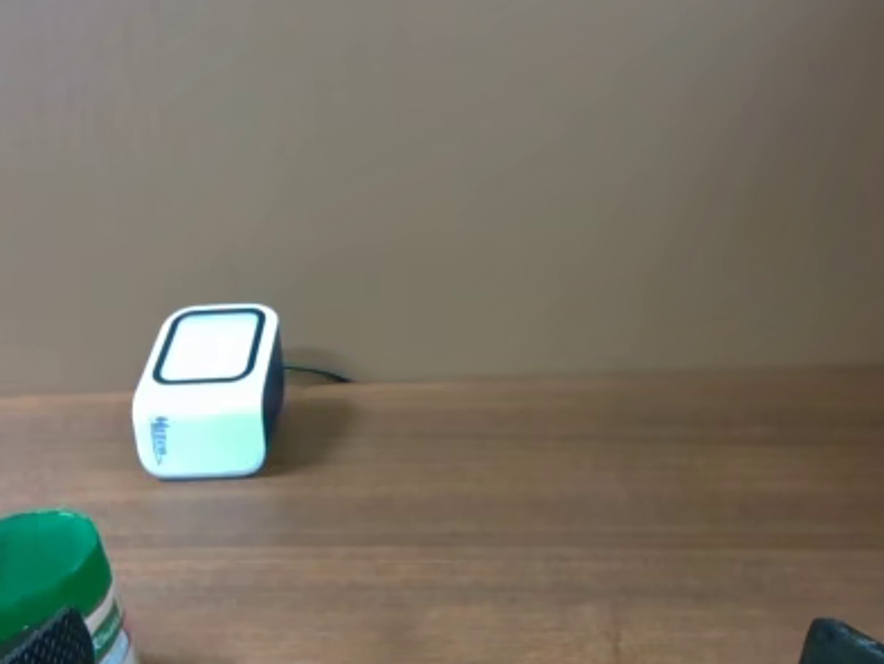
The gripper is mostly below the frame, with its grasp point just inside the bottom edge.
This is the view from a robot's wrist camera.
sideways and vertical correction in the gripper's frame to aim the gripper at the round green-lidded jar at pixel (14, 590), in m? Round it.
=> 0.17 m to the left; 0.12 m down
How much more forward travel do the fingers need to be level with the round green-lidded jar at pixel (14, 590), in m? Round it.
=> 0.15 m
